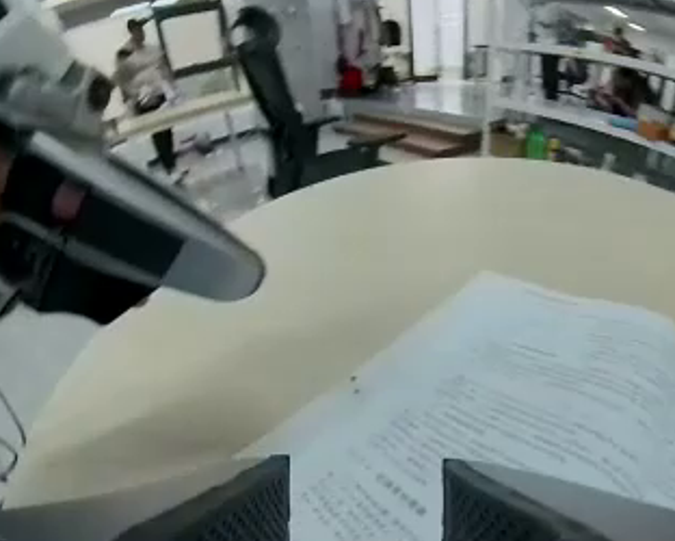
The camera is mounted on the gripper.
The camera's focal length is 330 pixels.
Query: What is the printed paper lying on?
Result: A pale, rounded tabletop.
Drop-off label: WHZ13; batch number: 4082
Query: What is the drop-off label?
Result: The drop-off label is WHZ13.
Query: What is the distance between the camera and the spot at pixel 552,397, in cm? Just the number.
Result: 17.1
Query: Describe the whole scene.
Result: A sheet of printed paper lies on a pale, rounded table, with two dark gripper fingers at the bottom edge and part of a robot arm or similar device at the left. Behind the table is a bright room with a dark office chair, a person standing near a long table, and shelves holding various items.
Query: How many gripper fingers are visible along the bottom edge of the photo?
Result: There are two gripper fingers along the bottom edge.
